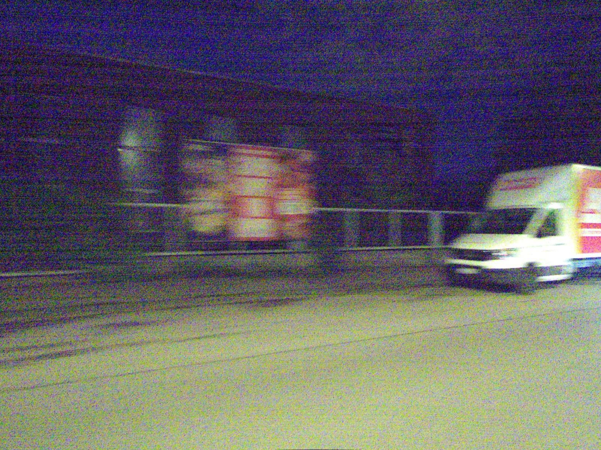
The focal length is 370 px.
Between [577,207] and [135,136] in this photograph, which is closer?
[577,207]

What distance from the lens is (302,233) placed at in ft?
36.1

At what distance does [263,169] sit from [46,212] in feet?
16.8

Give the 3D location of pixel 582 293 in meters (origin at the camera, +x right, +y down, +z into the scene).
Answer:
(6.67, 1.56, 8.40)

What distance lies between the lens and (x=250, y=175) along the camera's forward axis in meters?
10.4

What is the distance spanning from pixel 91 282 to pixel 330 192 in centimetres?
1210

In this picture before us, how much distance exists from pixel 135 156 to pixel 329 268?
31.5ft

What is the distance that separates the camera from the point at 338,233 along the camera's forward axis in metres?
18.7

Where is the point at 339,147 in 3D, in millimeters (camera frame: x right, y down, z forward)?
(1945, -3740, 18528)

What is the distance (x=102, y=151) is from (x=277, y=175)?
824 cm

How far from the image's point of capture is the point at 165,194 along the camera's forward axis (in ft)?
51.3

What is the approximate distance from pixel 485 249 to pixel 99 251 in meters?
9.10

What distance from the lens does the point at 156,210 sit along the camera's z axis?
15.6 meters

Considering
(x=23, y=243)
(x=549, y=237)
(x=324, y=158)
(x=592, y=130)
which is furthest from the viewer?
(x=324, y=158)

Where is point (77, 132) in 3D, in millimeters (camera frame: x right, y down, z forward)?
(-8387, -3332, 14435)

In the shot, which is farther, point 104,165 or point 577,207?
point 104,165

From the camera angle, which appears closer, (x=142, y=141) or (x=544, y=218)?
(x=544, y=218)

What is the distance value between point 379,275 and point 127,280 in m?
6.27

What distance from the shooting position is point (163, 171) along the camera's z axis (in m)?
15.6

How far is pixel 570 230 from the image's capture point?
9271mm

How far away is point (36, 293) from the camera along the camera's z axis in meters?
7.12

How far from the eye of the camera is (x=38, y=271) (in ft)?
28.1

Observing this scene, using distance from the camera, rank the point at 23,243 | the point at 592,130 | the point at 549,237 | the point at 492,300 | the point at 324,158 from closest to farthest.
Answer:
the point at 492,300
the point at 23,243
the point at 549,237
the point at 592,130
the point at 324,158
